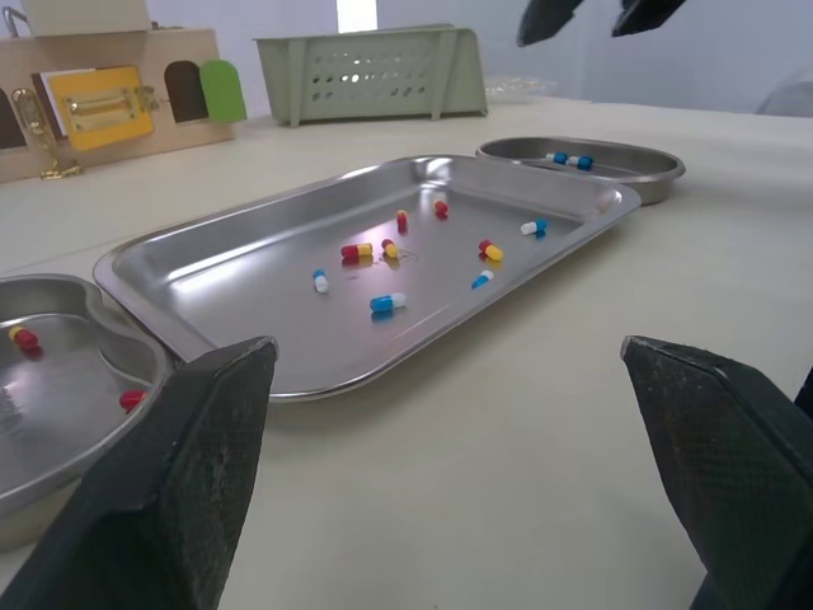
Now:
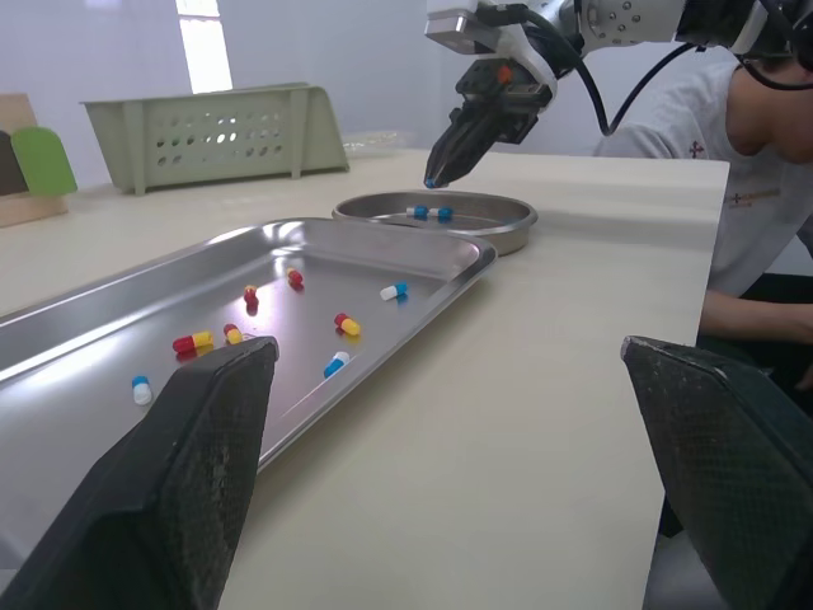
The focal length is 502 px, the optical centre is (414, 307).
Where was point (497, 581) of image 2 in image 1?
[620, 457]
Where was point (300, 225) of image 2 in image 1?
[447, 162]
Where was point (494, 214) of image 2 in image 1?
[638, 165]
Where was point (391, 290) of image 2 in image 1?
[532, 226]
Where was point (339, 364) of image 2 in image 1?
[485, 280]
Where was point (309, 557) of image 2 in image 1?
[461, 416]
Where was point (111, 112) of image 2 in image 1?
[277, 48]
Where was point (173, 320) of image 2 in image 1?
[335, 233]
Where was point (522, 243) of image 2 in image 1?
[665, 195]
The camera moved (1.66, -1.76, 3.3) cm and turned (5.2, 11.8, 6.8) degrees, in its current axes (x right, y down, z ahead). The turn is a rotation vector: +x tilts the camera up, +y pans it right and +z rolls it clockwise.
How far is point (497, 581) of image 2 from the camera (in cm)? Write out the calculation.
Same point in image 1: (620, 457)
Lens distortion: small
Without the rotation = (620, 457) rotated by (-5.2, -11.8, -6.8) degrees = (529, 478)
Parallax in y = 478 - 581 = -103 px
Pixels from centre = 478 - 307 = 171 px
Depth = (focal length * move down - pixels from centre * move ahead) / parallax = (502 * (-1.76) - 171 * 3.3) / (-103) = (-883.52 - 564.3) / (-103) = -1447.82 / (-103) = 14.1 cm
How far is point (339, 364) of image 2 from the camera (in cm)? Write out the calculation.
Same point in image 1: (485, 280)
Lens distortion: small
Without the rotation = (485, 280) rotated by (-5.2, -11.8, -6.8) degrees = (380, 324)
Parallax in x = 380 - 339 = 41 px
Pixels from centre = 380 - 414 = -34 px
Depth = (focal length * move right - pixels from centre * move ahead) / parallax = (502 * 1.66 - (-34) * 3.3) / 41 = (833.32 - (-112.2)) / 41 = 945.52 / 41 = 23.1 cm
